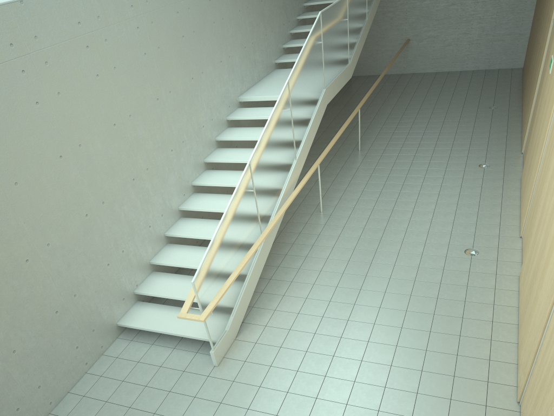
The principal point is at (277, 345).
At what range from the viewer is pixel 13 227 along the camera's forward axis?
4378 mm

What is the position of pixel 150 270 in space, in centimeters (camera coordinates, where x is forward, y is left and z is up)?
(640, 176, 105)

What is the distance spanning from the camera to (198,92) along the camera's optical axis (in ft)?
22.3

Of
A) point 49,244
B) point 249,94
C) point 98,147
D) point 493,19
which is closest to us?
point 49,244

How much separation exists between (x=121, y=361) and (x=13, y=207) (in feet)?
6.73

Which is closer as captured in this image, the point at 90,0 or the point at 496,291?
the point at 90,0

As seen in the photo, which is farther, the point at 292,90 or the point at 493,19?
the point at 493,19

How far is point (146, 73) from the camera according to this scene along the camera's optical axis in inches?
225

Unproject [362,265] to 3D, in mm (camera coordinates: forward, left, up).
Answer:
(6473, -1200, 1134)

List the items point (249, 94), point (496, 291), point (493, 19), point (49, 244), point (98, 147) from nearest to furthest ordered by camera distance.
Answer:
point (49, 244), point (98, 147), point (496, 291), point (249, 94), point (493, 19)

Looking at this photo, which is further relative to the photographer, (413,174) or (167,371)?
(413,174)

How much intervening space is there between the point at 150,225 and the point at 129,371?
2.09 m

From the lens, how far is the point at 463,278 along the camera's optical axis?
5946mm

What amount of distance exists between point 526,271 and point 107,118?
5.09 meters

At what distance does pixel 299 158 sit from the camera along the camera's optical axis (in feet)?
22.1

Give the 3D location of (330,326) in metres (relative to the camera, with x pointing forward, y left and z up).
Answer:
(5.60, -0.65, 0.24)

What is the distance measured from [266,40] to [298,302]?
569 cm

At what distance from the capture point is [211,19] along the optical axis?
682cm

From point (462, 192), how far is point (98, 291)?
19.6 feet

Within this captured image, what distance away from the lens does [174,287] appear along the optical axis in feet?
19.9

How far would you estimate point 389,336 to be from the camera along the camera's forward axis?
5333 millimetres

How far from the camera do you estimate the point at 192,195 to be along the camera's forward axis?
7.03 metres

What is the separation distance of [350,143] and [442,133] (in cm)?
191
